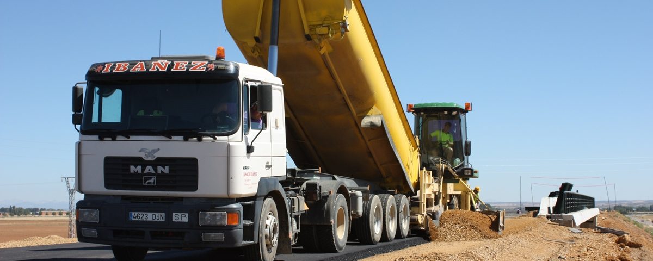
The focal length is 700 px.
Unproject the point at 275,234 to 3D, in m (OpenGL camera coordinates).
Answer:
(-0.67, -1.37, -9.17)

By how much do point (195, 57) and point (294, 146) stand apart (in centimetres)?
510

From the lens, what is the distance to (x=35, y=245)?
526 inches

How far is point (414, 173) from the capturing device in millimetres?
15586

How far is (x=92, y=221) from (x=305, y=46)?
451 centimetres

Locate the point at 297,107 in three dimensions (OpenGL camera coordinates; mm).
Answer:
(-522, 422, -12727)

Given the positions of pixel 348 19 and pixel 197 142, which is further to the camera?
pixel 348 19

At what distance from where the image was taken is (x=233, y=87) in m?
8.44

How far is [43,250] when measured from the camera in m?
11.6

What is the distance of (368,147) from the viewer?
44.5ft

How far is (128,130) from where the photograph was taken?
328 inches

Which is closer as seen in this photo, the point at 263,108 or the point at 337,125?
the point at 263,108

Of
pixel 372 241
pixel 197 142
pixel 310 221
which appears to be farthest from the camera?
pixel 372 241

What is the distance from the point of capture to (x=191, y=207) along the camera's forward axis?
8.14 meters

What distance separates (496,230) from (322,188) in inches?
261

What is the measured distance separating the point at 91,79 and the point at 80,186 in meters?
1.32

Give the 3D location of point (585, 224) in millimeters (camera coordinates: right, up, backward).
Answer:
(9114, -3299, -24500)

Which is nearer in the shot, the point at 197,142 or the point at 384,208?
the point at 197,142

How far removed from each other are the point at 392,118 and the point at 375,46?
65.6 inches

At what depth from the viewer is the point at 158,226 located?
820cm

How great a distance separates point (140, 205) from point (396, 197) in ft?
24.7

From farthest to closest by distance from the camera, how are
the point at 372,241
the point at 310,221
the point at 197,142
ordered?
the point at 372,241 > the point at 310,221 > the point at 197,142

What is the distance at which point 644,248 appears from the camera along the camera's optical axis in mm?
15945
